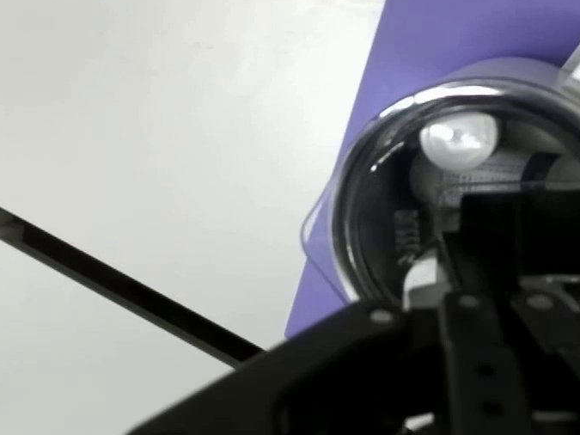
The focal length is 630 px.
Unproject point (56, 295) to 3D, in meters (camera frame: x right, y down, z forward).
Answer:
(-0.130, 0.043, 0.370)

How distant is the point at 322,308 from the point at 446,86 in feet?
0.56

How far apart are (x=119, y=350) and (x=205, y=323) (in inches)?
2.28

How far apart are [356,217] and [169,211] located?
164 mm

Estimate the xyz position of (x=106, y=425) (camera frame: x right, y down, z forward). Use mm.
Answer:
(-107, 122, 387)

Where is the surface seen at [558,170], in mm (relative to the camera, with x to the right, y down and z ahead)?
(71, -12, 159)

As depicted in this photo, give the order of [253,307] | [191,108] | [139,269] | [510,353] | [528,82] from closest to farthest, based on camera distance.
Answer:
[510,353] < [528,82] < [191,108] < [253,307] < [139,269]

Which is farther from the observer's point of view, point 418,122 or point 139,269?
point 139,269

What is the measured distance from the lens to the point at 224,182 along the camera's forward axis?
30.5 cm

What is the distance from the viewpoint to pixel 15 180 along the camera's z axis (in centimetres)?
35.5

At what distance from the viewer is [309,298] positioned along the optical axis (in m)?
0.30

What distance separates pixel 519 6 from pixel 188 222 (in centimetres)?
18.3

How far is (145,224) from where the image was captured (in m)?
0.33

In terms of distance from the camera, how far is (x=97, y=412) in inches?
15.19

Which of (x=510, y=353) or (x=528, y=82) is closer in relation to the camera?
(x=510, y=353)

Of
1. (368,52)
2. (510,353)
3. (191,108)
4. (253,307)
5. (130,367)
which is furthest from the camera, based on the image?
(130,367)

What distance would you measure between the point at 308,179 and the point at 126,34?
4.28 inches

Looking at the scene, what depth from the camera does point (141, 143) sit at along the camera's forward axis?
317mm

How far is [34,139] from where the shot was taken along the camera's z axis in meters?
0.34

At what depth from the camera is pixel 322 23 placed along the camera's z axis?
0.26 metres

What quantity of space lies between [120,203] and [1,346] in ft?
0.45

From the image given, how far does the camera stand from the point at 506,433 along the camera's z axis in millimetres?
81
